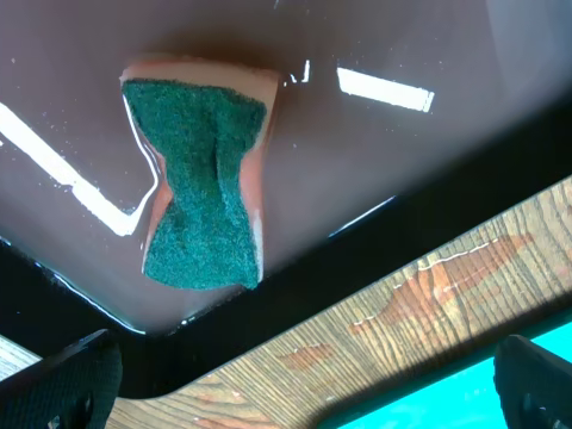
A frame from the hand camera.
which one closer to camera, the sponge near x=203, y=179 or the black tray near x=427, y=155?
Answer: the sponge
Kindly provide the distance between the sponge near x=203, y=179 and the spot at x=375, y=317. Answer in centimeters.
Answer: about 15.2 cm
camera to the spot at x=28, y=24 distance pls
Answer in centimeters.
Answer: about 13.6 cm
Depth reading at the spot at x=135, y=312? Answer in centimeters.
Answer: about 21.2 cm
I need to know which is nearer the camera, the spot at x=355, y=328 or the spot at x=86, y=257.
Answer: the spot at x=86, y=257
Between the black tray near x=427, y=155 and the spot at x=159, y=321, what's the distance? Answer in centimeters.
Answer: about 16.5 cm
